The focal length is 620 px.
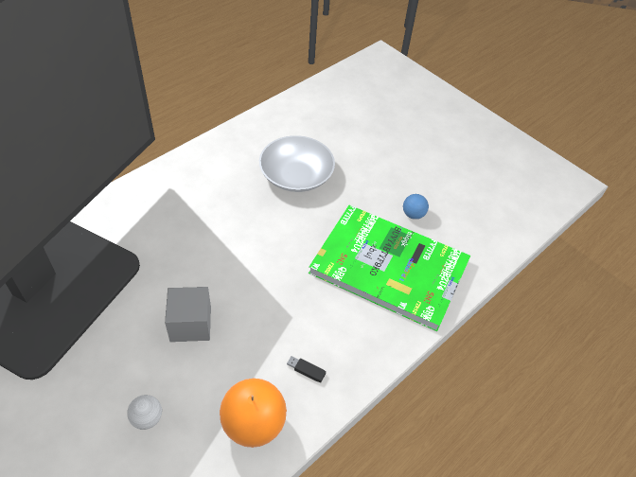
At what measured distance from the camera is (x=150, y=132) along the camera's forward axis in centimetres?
90.8

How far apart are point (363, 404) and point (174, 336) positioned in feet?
0.848

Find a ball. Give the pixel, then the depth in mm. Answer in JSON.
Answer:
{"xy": [144, 412], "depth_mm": 713}

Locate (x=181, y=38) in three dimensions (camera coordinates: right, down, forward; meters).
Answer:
(-0.592, -0.867, 2.674)

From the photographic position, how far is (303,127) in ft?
3.566

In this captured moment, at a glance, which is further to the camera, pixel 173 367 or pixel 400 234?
pixel 400 234

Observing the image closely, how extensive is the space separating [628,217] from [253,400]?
1.916m

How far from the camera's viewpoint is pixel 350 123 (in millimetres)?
1101

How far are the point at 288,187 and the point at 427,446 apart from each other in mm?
981

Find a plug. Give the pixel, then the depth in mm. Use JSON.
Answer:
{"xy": [307, 369], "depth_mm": 791}

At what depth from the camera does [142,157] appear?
221.7cm

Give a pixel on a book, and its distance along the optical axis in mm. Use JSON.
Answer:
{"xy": [391, 266], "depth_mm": 890}

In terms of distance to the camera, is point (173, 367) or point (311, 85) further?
point (311, 85)

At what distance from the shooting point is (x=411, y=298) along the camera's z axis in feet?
2.814

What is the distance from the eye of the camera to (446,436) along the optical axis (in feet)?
5.403

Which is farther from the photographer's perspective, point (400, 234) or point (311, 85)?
point (311, 85)

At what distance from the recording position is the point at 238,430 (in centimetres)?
68.7

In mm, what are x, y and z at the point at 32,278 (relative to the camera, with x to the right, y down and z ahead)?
(-376, 53, 815)

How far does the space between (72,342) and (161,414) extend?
16.3cm

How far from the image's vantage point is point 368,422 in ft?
5.441
